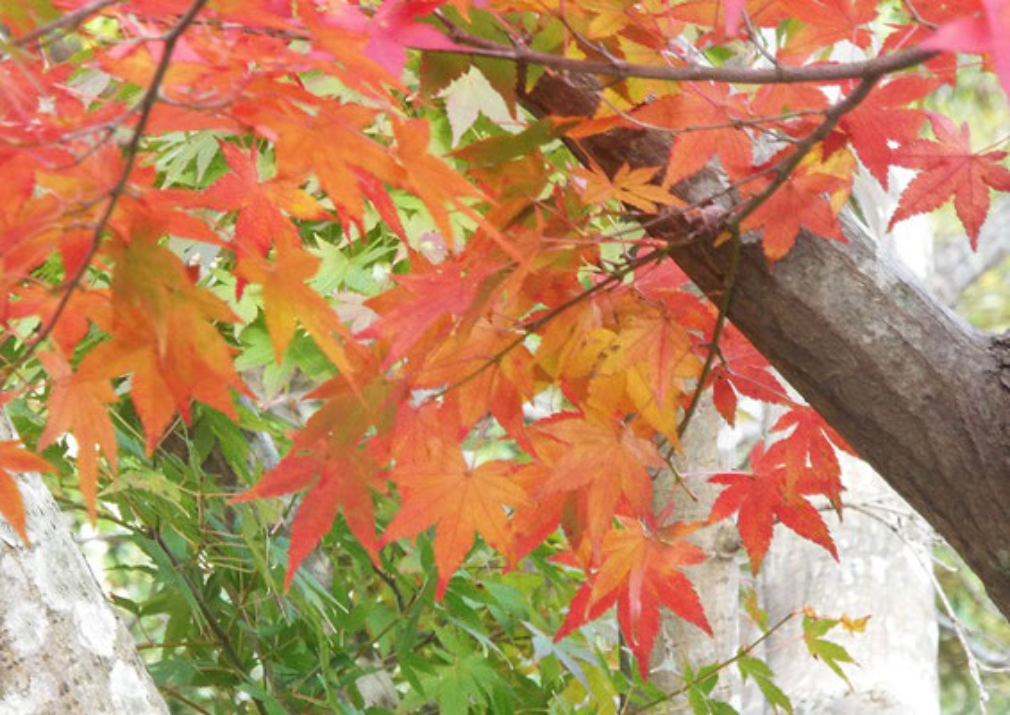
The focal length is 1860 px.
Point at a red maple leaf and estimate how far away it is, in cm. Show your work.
Location: (453, 499)
Edges: (410, 440), (503, 553)
Apparent span = √((503 - 410)² + (553 - 440)²) = 146 px
True span ≈ 8.0 cm
Distance = focal length × true span / apparent span = 1860 × 8.0 / 146 = 101.9 cm
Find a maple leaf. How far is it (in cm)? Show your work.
Location: (163, 338)
Edges: (134, 240), (188, 419)
Apparent span = √((188 - 134)² + (419 - 240)²) = 187 px
True span ≈ 8.0 cm
Distance = focal length × true span / apparent span = 1860 × 8.0 / 187 = 79.6 cm
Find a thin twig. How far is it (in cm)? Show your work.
Location: (685, 74)
Edges: (446, 52), (935, 56)
Apparent span = √((935 - 446)² + (56 - 52)²) = 489 px
True span ≈ 22.6 cm
Distance = focal length × true span / apparent span = 1860 × 22.6 / 489 = 86.0 cm
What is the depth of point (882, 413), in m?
0.99
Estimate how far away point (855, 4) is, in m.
0.96
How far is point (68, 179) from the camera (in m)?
0.77
